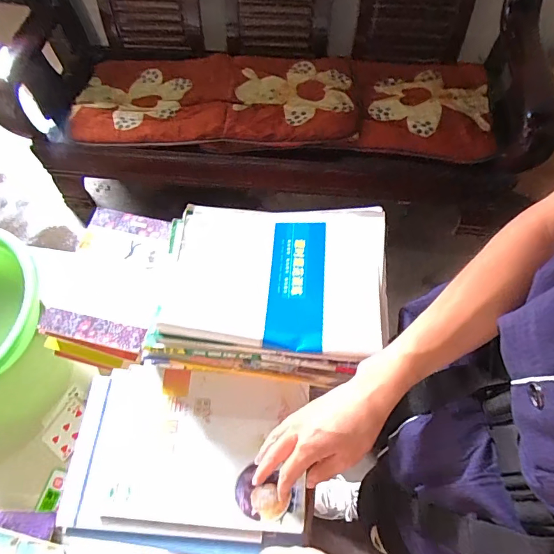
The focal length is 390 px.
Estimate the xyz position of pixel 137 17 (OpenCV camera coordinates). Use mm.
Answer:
(-488, -908, 1381)

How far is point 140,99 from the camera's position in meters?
1.329

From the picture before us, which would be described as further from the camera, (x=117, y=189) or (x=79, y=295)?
(x=117, y=189)

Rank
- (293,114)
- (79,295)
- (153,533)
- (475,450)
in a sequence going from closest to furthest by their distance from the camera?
1. (475,450)
2. (153,533)
3. (79,295)
4. (293,114)

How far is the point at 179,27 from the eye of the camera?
1.455 meters

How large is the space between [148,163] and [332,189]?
62.6cm

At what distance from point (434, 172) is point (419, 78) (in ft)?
1.181

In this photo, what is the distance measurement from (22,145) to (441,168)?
1542 mm

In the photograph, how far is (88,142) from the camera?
1.261 meters

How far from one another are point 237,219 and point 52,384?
48.4cm

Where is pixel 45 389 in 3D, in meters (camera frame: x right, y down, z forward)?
(-0.427, 0.208, 0.728)

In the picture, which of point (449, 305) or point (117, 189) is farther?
point (117, 189)

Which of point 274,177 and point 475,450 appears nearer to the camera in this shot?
point 475,450

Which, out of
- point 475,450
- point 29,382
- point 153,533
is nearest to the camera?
point 475,450

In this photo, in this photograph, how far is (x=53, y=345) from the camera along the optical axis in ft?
2.087

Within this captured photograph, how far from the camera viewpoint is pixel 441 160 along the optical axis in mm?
1261

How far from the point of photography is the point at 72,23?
1371 millimetres

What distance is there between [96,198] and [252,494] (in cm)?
140.9

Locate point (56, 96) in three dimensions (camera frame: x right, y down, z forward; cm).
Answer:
(-75.1, -61.6, 134.3)

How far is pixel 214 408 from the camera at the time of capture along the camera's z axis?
53.3 cm

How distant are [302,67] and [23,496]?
4.489 ft

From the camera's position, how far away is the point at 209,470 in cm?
50.1

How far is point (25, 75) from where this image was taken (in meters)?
1.279
